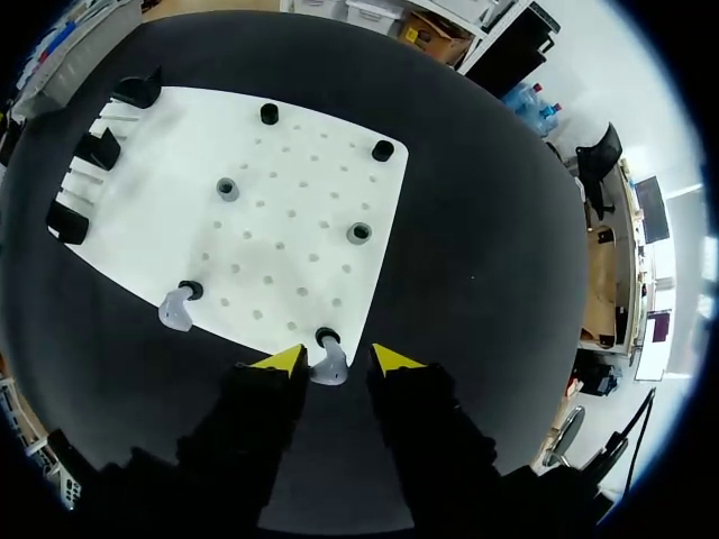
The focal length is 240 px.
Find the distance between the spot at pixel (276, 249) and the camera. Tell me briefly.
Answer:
The spot at pixel (276, 249) is at a depth of 5.0 in.
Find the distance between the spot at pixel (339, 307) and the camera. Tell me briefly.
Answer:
The spot at pixel (339, 307) is at a depth of 5.2 in.
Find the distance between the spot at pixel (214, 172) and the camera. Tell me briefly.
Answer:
The spot at pixel (214, 172) is at a depth of 4.9 in.
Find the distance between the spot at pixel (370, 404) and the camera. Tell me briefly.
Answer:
The spot at pixel (370, 404) is at a depth of 5.3 in.
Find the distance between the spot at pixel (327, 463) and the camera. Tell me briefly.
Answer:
The spot at pixel (327, 463) is at a depth of 4.9 in.
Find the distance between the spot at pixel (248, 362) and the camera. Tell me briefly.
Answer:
The spot at pixel (248, 362) is at a depth of 4.8 in.
